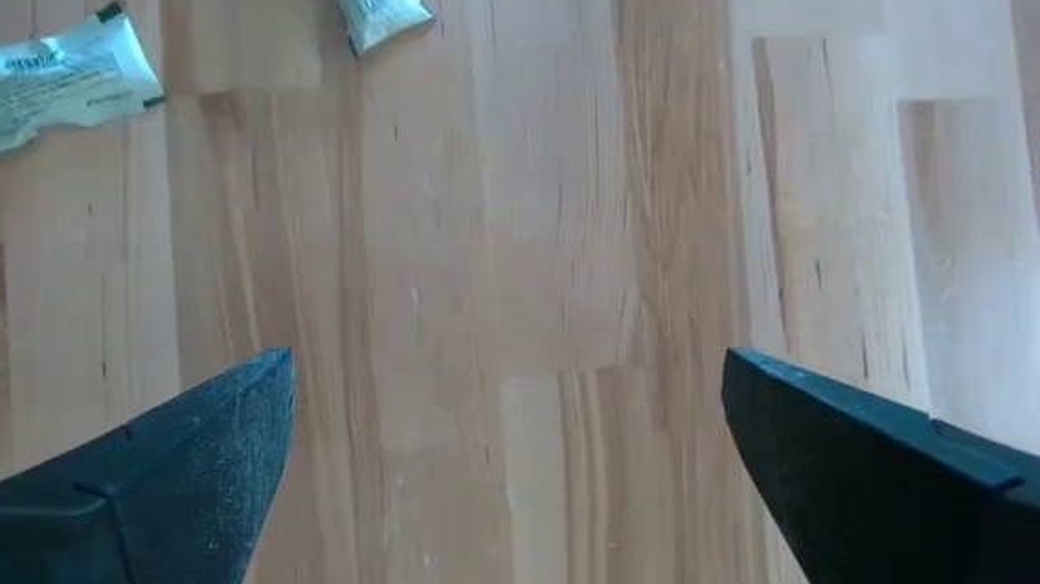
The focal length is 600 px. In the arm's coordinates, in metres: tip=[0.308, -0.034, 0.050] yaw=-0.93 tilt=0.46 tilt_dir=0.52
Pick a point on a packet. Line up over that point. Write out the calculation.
Packet: at (74, 76)
Going straight down, the gripper lands at: (483, 353)
Error right in the image ~ -0.111 m
Error up in the image ~ 0.073 m
Image right, in the arm's axes = (cos(yaw), sin(yaw)) = (cos(-0.93), sin(-0.93)) = (0.598, -0.802)
Image up, in the arm's axes = (-sin(yaw), cos(yaw)) = (0.802, 0.598)
Move = error right * image right + error up * image up = -0.111 * (0.598, -0.802) + 0.073 * (0.802, 0.598) = (-0.008, 0.133) m
Goal = tip + move = (0.308, -0.034) + (-0.008, 0.133) = (0.300, 0.099) m
Length of the move = sqrt((-0.008)**2 + 0.133**2) = 0.133 m
Already lined up (within 0.02 m)? 0.133 >= 0.02, so no
